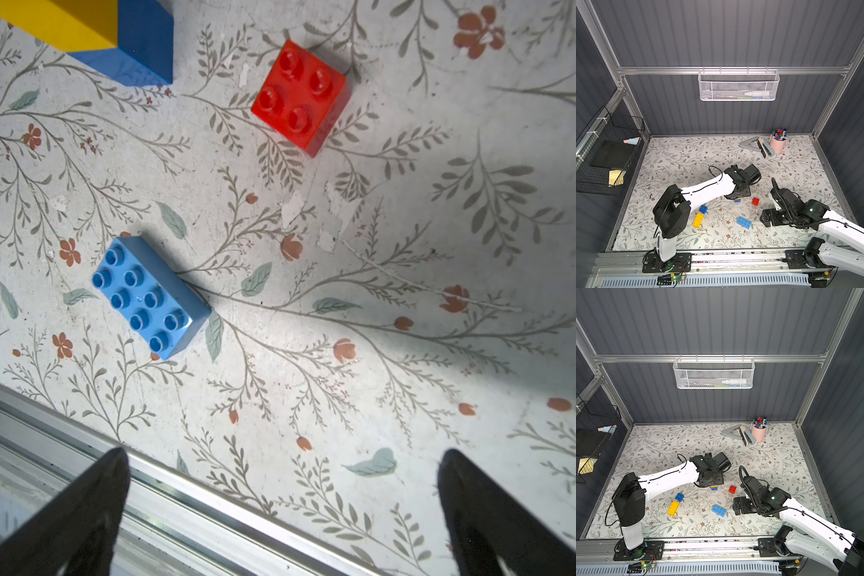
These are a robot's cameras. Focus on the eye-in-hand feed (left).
Input: Does the light blue oblong brick @ (149, 296) lie on the left-hand or right-hand side of the gripper?
Output: left
Input: How far must the end effector travel sideways and vertically to aim directly at the red square brick @ (299, 96) (m)? Roughly is fine.
Output: right: 0.00 metres, up: 0.09 metres
Input: Going 0.1 metres along the direction the fingers point: short of the metal rail @ (189, 494) still? (yes/no)
Output: no
Input: Should the hand be moved left or right to match up with the metal rail @ (189, 494)?
Output: left
Input: Does the robot need to move its hand up or down, as its camera sees things, to point at the metal rail @ (189, 494)?
Output: down
Input: Along the approach direction, how far must the gripper still advance to reach the light blue oblong brick @ (149, 296) (m)? Roughly is fine.
Output: approximately 0.09 metres
